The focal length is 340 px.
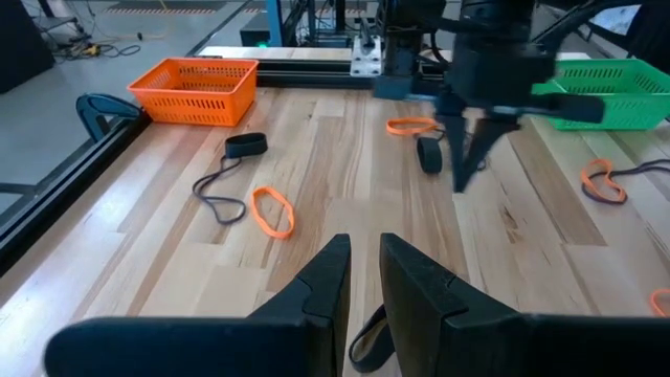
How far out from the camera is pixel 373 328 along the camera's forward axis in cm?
25.2

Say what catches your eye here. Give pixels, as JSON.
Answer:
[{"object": "black band", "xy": [369, 337]}]

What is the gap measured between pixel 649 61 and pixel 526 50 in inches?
16.98

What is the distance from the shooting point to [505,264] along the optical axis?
0.968 feet

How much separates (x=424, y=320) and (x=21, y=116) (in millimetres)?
3200

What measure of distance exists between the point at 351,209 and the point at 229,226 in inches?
4.82

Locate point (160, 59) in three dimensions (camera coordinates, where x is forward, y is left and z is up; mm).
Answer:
(3067, 1608, 1204)

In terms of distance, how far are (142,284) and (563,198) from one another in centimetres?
41.7

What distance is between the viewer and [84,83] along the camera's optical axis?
2718mm

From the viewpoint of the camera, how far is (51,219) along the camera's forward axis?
341mm

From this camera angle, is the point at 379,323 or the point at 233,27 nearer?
the point at 379,323

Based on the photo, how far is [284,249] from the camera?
0.314 meters

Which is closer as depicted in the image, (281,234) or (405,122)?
(281,234)

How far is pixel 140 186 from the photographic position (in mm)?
383

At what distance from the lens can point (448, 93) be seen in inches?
11.13

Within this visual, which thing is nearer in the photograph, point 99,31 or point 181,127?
point 181,127

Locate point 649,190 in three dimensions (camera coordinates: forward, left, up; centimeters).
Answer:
(36.1, -33.6, 0.1)

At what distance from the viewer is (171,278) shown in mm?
293
